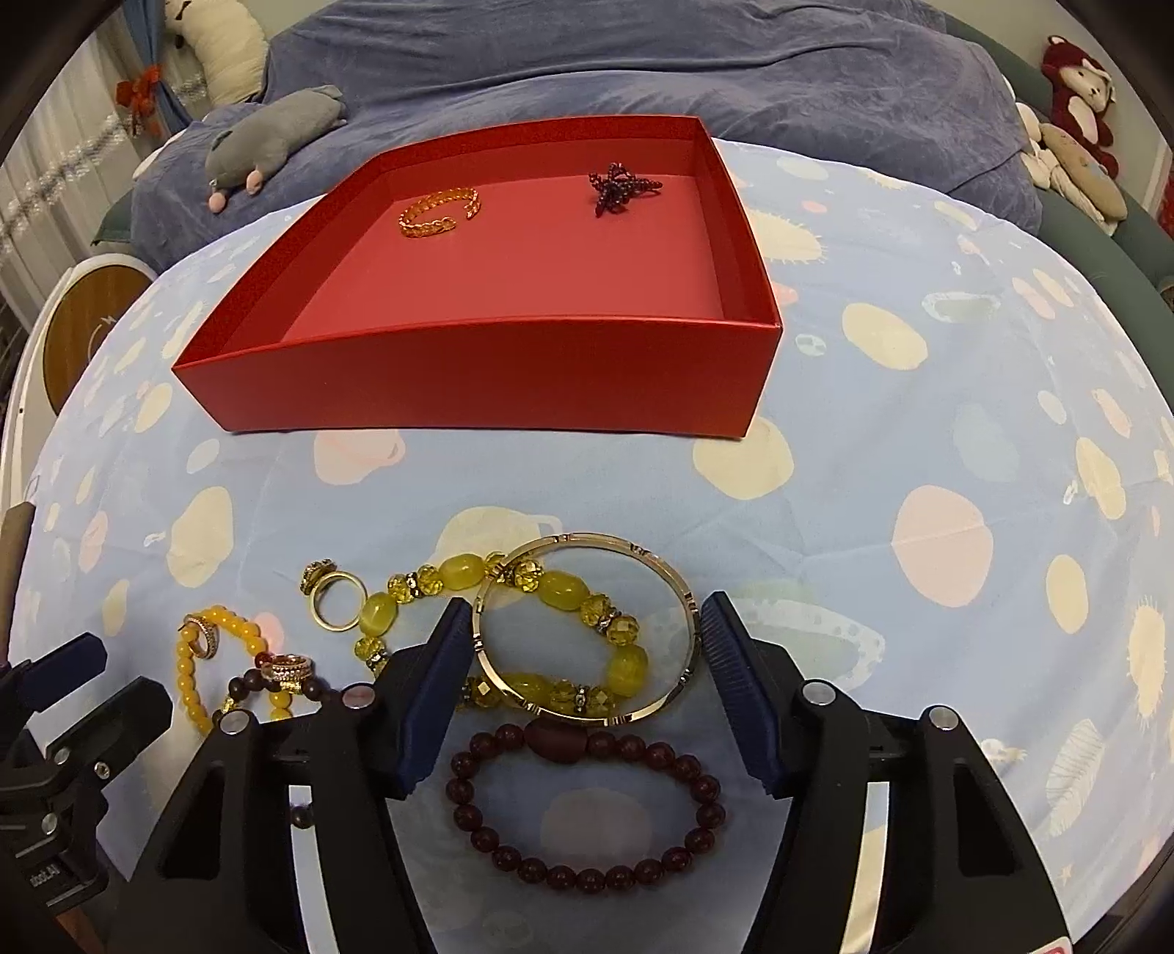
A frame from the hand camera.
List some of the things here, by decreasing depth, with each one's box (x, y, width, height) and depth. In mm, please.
1. red box: [174, 115, 608, 322]; 200 mm
2. gold ring: [307, 569, 61, 64]; 131 mm
3. gold ring: [260, 654, 54, 40]; 111 mm
4. dark brown bead bracelet: [211, 653, 118, 176]; 107 mm
5. dark brown bead bracelet: [445, 718, 281, 177]; 104 mm

